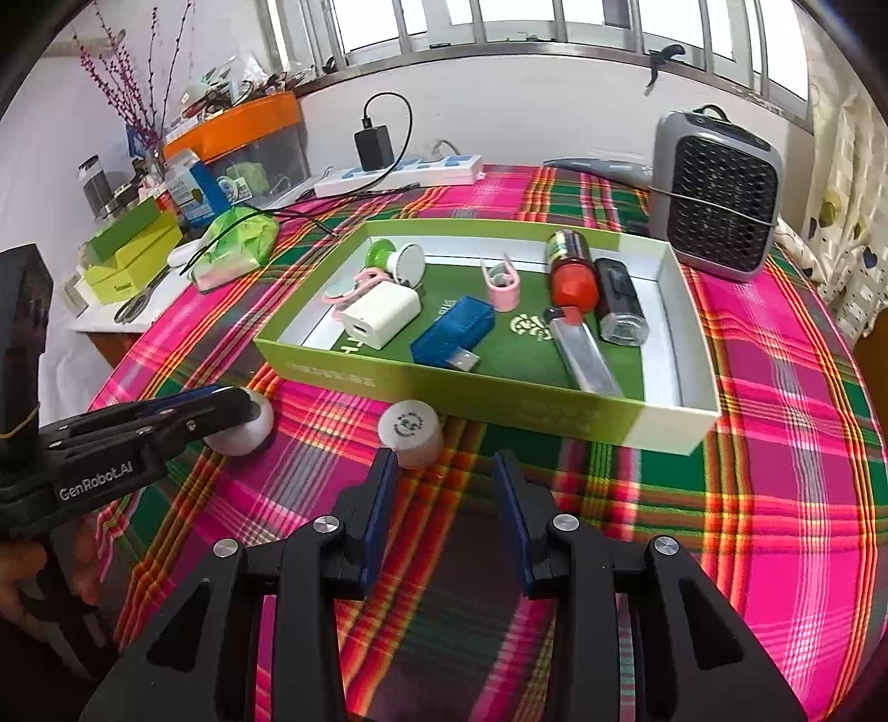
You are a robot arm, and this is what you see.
Query: Estimate the camera-relative 3D coordinates of the white round gadget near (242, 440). Units: inches. Axes: x right, y down, z forward.
Result: (-4.1, 1.4, 6.1)
